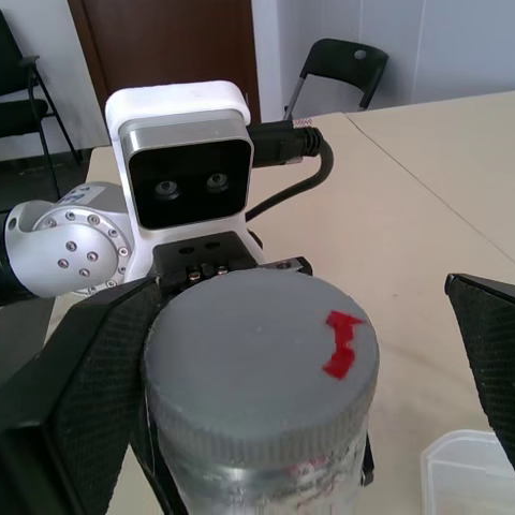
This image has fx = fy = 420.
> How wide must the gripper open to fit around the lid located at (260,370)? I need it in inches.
1.7 inches
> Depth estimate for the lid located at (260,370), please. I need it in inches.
3.0 inches
